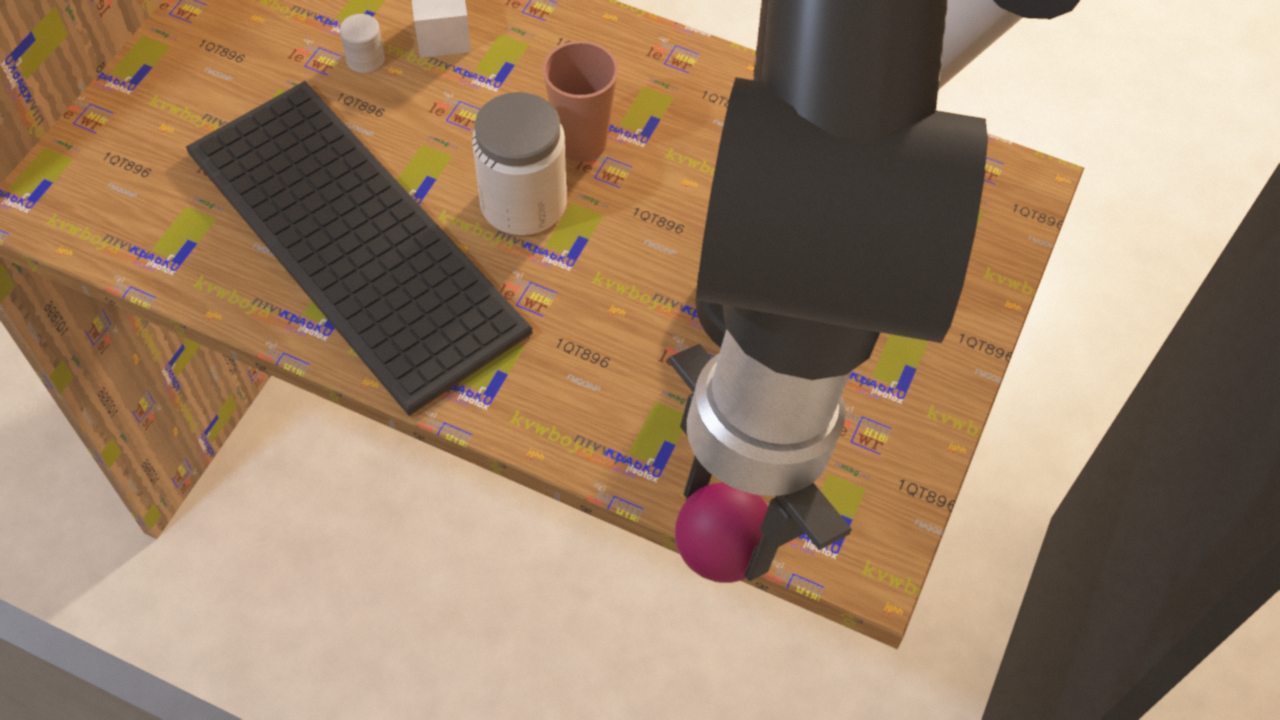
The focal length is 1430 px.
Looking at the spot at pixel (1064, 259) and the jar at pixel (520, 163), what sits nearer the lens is the jar at pixel (520, 163).
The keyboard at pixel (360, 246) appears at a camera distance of 1.26 m.
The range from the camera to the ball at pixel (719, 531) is 0.78 m.
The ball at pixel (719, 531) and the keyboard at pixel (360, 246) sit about 0.60 m from each other.
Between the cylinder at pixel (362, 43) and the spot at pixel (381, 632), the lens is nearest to the cylinder at pixel (362, 43).
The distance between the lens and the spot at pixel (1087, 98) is 2.28 m.
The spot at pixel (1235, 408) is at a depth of 1.02 m.
